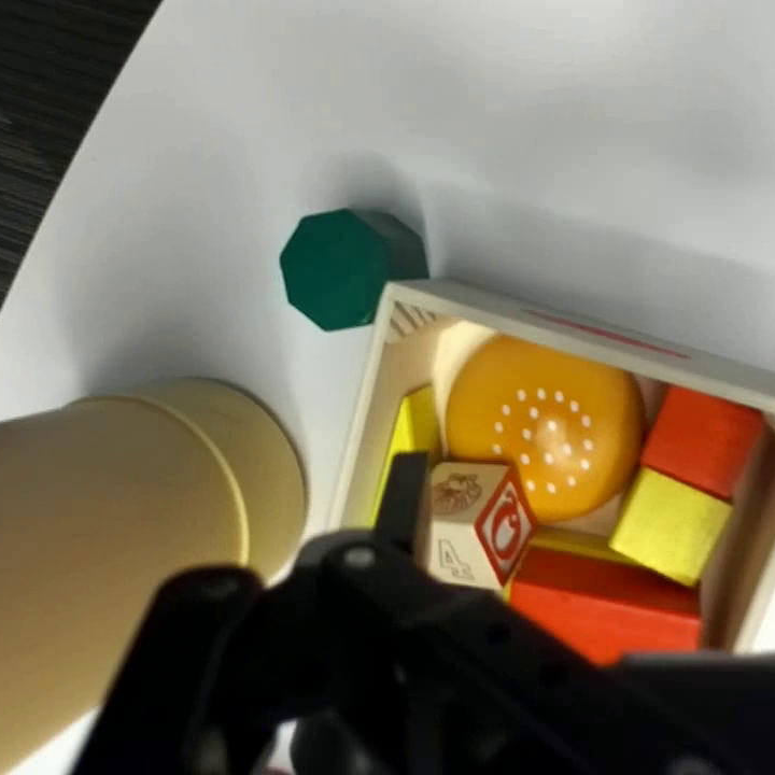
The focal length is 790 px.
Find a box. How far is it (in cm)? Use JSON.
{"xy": [439, 315], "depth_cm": 24.5}
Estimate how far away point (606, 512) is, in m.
0.27
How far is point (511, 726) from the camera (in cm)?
8.1
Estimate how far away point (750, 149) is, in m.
0.25
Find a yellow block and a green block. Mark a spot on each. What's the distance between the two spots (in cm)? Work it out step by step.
Yellow block: at (674, 518), depth ≈ 24.4 cm
Green block: at (353, 251), depth ≈ 24.3 cm
Offset in the image plane ≈ 12.9 cm
Depth offset = 24.4 − 24.3 = 0.1 cm
Distance = √(offset in the image plane² + depth offset²) = √(12.9² + 0.1²) = 12.9 cm
